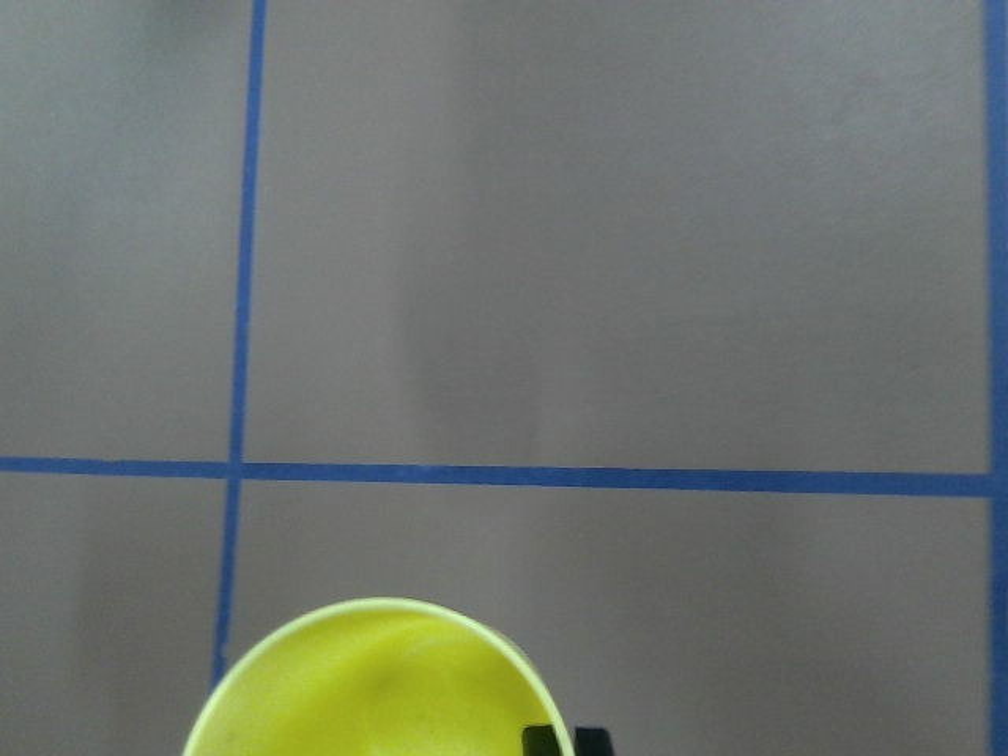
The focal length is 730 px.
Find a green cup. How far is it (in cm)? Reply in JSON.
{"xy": [366, 676], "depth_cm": 21.0}
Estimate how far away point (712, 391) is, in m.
0.362
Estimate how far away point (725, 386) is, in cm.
36.1
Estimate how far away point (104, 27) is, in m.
0.501
